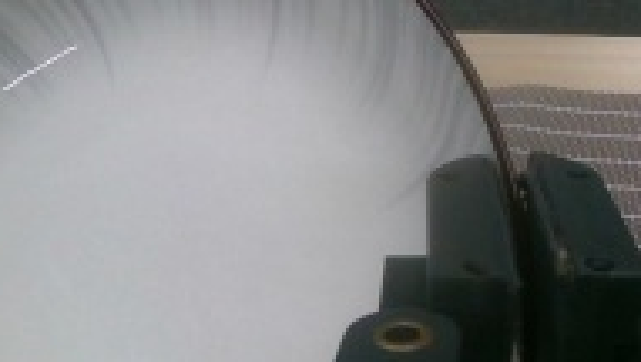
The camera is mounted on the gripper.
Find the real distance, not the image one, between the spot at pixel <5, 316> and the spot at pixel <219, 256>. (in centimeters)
5.7 centimeters.
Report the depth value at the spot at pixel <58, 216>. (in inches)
7.4 inches.
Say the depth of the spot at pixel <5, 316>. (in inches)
7.5 inches.
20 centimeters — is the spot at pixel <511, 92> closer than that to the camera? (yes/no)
No.
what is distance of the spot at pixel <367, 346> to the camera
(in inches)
2.7 inches.
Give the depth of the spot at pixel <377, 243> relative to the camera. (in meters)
0.151 meters.
